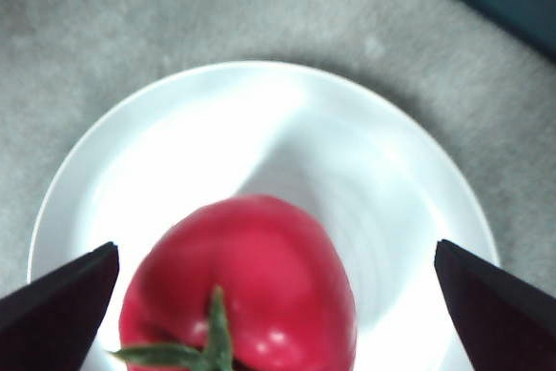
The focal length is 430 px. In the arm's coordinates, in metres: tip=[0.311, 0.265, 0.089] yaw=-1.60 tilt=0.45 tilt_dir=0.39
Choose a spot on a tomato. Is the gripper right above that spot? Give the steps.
Tomato: pixel (255, 247)
Spot straight below the gripper: (280, 254)
Error right in the image ≈ -0.005 m
Error up in the image ≈ 0.004 m
Image right, in the arm's axes = (cos(yaw), sin(yaw)) = (cos(-1.60), sin(-1.60)) = (-0.029, -1.000)
Image up, in the arm's axes = (-sin(yaw), cos(yaw)) = (1.000, -0.029)
Move = error right · image right + error up · image up = -0.005 · (-0.029, -1.000) + 0.004 · (1.000, -0.029) = (0.004, 0.005) m
Target = tip + move = (0.311, 0.265) + (0.004, 0.005) = (0.315, 0.270) m
Distance to move = √(0.004² + 0.005²) = 0.006 m
Lined up (within 0.02 m)? 0.006 < 0.02, so yes
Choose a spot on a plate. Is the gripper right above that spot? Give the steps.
Plate: pixel (298, 133)
Spot straight below the gripper: (280, 254)
Error right in the image ≈ -0.002 m
Error up in the image ≈ 0.039 m
Image right, in the arm's axes = (cos(yaw), sin(yaw)) = (cos(-1.60), sin(-1.60)) = (-0.029, -1.000)
Image up, in the arm's axes = (-sin(yaw), cos(yaw)) = (1.000, -0.029)
Move = error right · image right + error up · image up = -0.002 · (-0.029, -1.000) + 0.039 · (1.000, -0.029) = (0.039, 0.001) m
Target = tip + move = (0.311, 0.265) + (0.039, 0.001) = (0.350, 0.266) m
Distance to move = √(0.039² + 0.001²) = 0.039 m
Lined up (within 0.02 m)? 0.039 ≥ 0.02, so no
